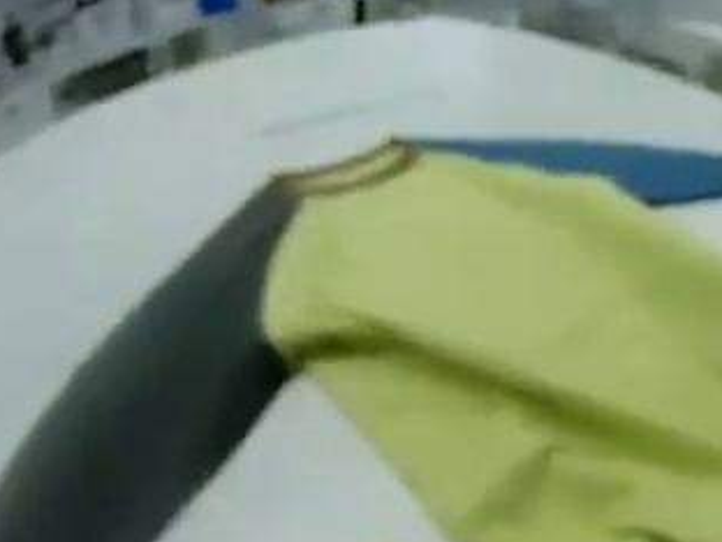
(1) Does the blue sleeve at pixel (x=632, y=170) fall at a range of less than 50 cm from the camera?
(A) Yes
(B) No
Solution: (A)
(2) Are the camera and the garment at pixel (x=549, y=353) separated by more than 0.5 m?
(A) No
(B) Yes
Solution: (A)
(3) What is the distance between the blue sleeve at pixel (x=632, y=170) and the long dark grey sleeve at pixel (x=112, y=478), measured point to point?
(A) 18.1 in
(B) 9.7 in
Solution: (A)
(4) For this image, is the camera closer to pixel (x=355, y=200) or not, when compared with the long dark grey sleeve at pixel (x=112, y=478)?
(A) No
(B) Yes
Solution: (A)
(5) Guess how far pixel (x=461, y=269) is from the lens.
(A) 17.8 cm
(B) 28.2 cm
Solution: (B)
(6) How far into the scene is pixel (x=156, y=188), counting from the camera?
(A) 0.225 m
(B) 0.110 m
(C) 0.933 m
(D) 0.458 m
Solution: (D)
